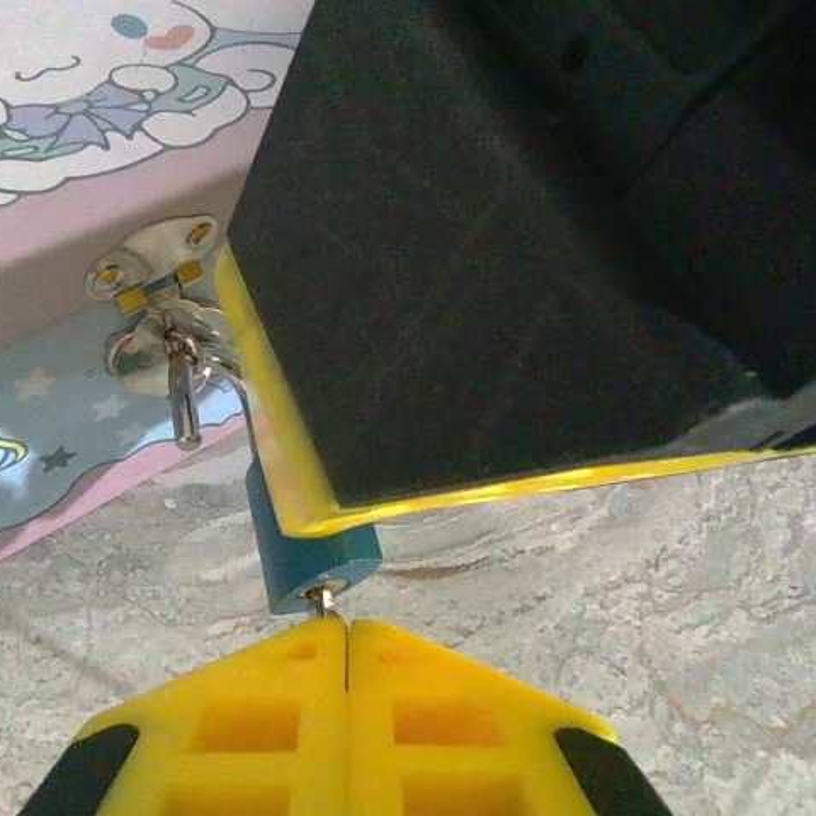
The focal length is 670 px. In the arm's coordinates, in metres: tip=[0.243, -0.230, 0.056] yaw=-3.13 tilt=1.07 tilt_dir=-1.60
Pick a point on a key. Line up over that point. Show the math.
Key: at (322, 597)
Going straight down, the gripper lands at: (345, 660)
Offset right in the picture ~ -0.004 m
Offset up in the picture ~ 0.009 m
Picture right, in the arm's axes = (cos(yaw), sin(yaw)) = (cos(-3.13), sin(-3.13)) = (-1.000, -0.012)
Picture up, in the arm's axes = (-sin(yaw), cos(yaw)) = (0.012, -1.000)
Move = offset right * picture right + offset up * picture up = -0.004 * (-1.000, -0.012) + 0.009 * (0.012, -1.000) = (0.004, -0.009) m
Goal = tip + move = (0.243, -0.230) + (0.004, -0.009) = (0.247, -0.239) m
Distance to move = sqrt(0.004**2 + (-0.009)**2) = 0.010 m
Lined up to begin with (within 0.02 m)? 0.010 < 0.02, so yes
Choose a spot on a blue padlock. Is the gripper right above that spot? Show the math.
Blue padlock: at (313, 555)
Going straight down, the gripper lands at: (345, 660)
Offset right in the picture ~ -0.005 m
Offset up in the picture ~ 0.012 m
Picture right, in the arm's axes = (cos(yaw), sin(yaw)) = (cos(-3.13), sin(-3.13)) = (-1.000, -0.012)
Picture up, in the arm's axes = (-sin(yaw), cos(yaw)) = (0.012, -1.000)
Move = offset right * picture right + offset up * picture up = -0.005 * (-1.000, -0.012) + 0.012 * (0.012, -1.000) = (0.005, -0.012) m
Goal = tip + move = (0.243, -0.230) + (0.005, -0.012) = (0.248, -0.242) m
Distance to move = sqrt(0.005**2 + (-0.012)**2) = 0.013 m
Lined up (within 0.02 m)? 0.013 < 0.02, so yes
